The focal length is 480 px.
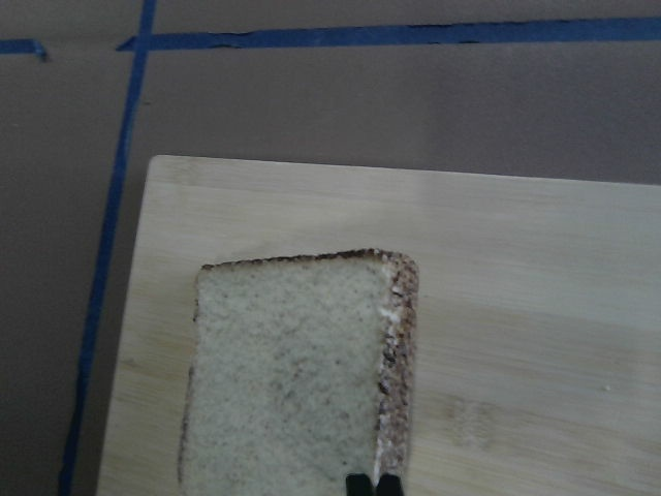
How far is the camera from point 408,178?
21.7 cm

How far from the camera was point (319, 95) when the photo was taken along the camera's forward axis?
0.245 meters

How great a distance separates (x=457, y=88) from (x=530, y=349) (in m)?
0.122

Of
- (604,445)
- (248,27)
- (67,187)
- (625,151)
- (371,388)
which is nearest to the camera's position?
(371,388)

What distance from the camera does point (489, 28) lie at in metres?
0.224

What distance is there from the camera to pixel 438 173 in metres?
0.213

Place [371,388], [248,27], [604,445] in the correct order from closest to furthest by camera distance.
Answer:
[371,388]
[604,445]
[248,27]

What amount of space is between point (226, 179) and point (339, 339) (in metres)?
0.124

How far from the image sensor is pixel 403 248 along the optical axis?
211 mm

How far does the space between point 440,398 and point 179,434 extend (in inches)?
5.03

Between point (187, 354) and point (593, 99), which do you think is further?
point (187, 354)

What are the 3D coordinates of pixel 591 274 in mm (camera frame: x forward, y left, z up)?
(187, -102, -11)

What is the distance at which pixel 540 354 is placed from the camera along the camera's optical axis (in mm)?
188

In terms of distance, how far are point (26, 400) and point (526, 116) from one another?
0.312m

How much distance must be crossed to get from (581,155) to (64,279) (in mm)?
282

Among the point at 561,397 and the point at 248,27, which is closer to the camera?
the point at 561,397

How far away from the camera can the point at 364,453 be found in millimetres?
147

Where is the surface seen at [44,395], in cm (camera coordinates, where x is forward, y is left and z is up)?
(27.5, 16.6, -8.6)

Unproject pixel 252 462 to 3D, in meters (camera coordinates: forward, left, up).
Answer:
(0.159, 0.026, -0.072)

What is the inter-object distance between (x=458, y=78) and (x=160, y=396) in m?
0.212

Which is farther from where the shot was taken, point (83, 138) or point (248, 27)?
point (83, 138)

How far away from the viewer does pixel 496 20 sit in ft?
0.732

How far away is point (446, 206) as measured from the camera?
0.686 ft
